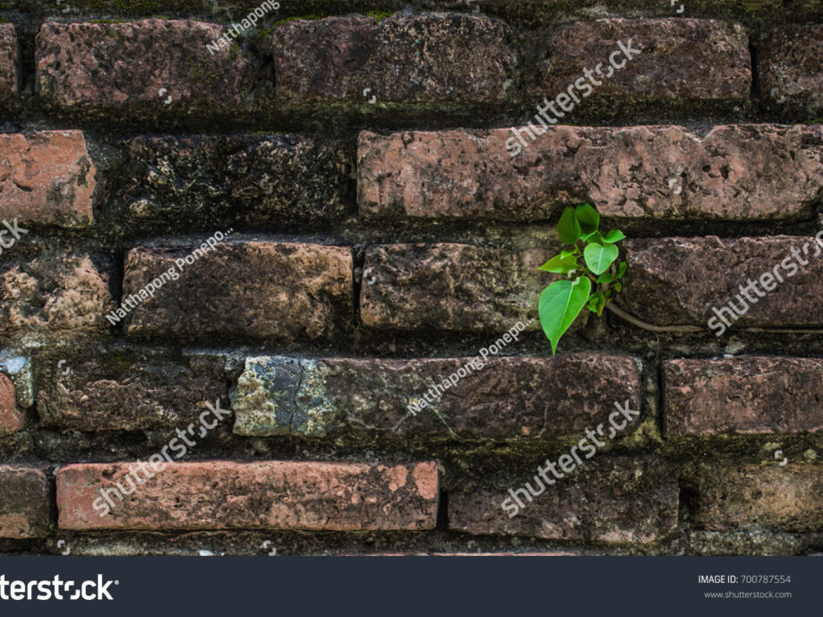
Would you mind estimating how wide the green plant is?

0.048 m

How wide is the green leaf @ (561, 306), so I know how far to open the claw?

0.026 m

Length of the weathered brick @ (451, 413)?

0.254 m

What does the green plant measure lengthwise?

0.090 m

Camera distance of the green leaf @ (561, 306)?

0.525 m

